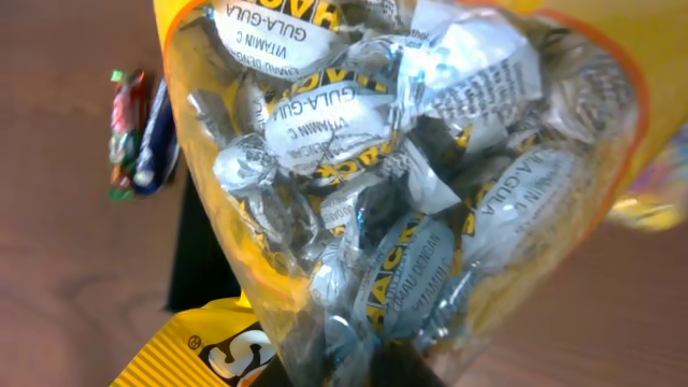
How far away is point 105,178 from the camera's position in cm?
40.4

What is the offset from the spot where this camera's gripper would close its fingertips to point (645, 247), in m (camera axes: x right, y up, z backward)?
(0.204, -0.003, -0.136)

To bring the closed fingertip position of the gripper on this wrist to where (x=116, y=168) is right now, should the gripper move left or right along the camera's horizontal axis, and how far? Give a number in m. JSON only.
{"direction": "left", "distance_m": 0.235}

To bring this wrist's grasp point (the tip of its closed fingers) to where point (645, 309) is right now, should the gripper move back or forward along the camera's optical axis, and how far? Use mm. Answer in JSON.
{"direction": "forward", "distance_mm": 134}

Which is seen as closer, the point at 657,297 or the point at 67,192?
the point at 657,297

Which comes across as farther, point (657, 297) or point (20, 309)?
point (20, 309)

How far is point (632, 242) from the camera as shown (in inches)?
9.19

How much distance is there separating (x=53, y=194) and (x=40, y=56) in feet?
0.625

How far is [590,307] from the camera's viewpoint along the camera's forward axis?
9.40 inches

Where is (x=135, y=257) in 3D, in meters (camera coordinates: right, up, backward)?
(-0.225, -0.072, -0.380)

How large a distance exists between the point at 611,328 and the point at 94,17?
613 mm

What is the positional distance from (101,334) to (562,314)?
45.6 cm

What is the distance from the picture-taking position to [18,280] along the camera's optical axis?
0.444 metres

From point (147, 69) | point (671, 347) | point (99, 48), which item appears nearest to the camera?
point (671, 347)

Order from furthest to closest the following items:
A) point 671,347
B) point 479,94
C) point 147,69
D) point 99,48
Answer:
point 99,48, point 147,69, point 671,347, point 479,94

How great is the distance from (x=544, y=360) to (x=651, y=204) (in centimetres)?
12.6

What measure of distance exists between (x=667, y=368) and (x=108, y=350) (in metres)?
0.500

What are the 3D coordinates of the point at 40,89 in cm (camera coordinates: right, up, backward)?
(-39.8, 13.5, -45.7)

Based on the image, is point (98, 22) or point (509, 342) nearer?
point (509, 342)

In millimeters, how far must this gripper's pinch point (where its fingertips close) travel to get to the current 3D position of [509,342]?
215

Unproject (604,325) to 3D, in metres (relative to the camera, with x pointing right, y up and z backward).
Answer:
(0.180, -0.091, -0.236)

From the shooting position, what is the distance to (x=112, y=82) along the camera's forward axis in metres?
0.412

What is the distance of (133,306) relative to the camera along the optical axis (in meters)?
0.376

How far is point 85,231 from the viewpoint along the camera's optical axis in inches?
16.10

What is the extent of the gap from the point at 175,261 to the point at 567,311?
0.943ft

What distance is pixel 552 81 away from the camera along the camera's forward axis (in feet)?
0.356

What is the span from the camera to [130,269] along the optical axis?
0.381m
